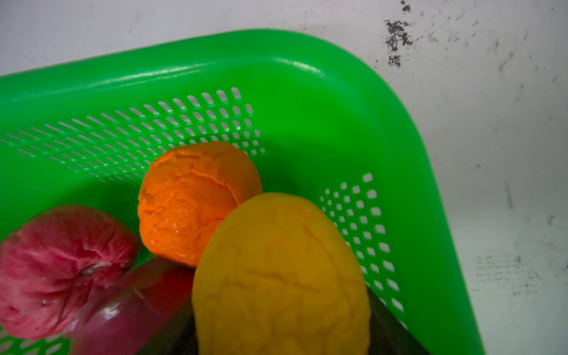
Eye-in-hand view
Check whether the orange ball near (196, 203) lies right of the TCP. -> nope
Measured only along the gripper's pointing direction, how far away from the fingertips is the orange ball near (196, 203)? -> 0.020 m
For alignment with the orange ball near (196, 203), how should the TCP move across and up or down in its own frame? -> left 0.043 m and up 0.032 m
